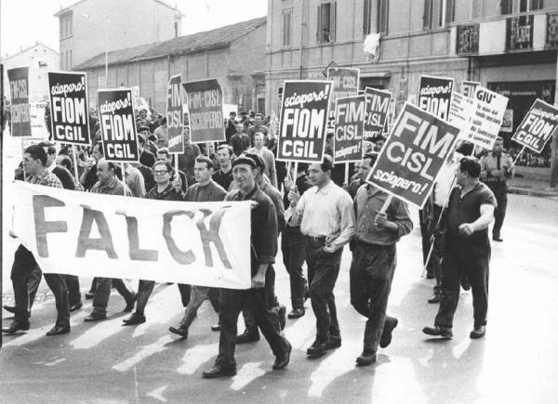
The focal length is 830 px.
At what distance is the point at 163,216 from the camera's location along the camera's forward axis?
7160 mm

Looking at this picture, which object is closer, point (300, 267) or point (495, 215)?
point (300, 267)

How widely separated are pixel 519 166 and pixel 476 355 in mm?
19869

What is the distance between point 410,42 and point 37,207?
81.2 feet

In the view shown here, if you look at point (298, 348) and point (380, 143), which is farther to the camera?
point (380, 143)

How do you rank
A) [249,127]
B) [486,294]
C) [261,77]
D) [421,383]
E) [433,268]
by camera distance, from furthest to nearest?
1. [261,77]
2. [249,127]
3. [433,268]
4. [486,294]
5. [421,383]

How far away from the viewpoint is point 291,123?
9055mm

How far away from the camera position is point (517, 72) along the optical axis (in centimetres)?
2583

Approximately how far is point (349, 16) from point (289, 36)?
18.6 feet

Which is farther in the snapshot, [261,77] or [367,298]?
[261,77]

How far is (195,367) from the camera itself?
6.95 metres

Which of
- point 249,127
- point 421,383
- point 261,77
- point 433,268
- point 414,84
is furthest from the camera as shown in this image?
point 261,77

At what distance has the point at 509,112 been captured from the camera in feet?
85.4

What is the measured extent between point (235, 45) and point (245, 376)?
4205cm

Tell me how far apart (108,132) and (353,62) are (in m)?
25.0

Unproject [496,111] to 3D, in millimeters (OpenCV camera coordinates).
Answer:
(3638, -1511, 13836)

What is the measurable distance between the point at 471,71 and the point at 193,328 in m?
21.2

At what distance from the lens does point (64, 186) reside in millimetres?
9156

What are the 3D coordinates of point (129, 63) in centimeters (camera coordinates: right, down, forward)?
(-1128, -1047, 6241)

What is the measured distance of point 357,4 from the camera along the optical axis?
110 feet

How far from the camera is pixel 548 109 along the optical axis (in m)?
15.0

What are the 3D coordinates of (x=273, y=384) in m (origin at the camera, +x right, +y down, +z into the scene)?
(-0.04, 1.45, 6.52)

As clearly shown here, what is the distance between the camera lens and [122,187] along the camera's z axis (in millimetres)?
9031
